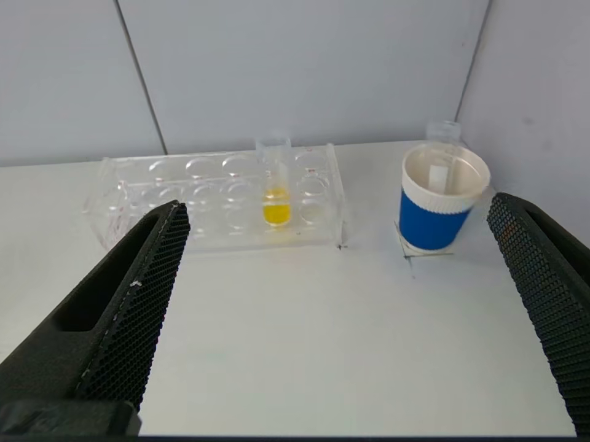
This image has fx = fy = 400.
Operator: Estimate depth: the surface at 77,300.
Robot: Around 8.4 centimetres.
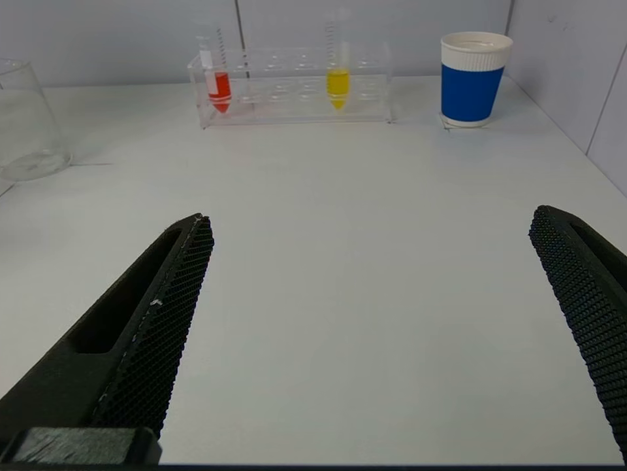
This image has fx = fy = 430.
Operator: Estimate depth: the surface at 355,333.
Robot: Around 26.7 centimetres.
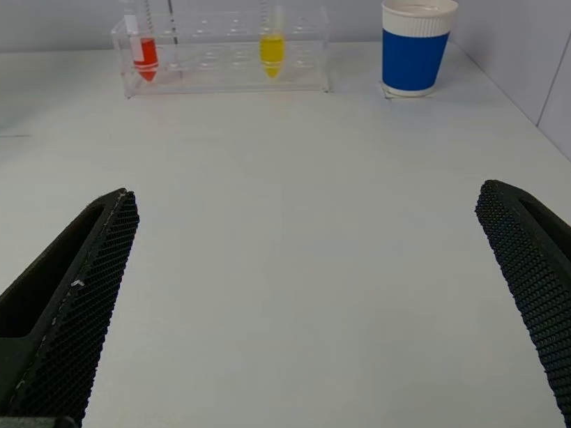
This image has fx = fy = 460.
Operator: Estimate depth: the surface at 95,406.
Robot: Around 22.4 centimetres.
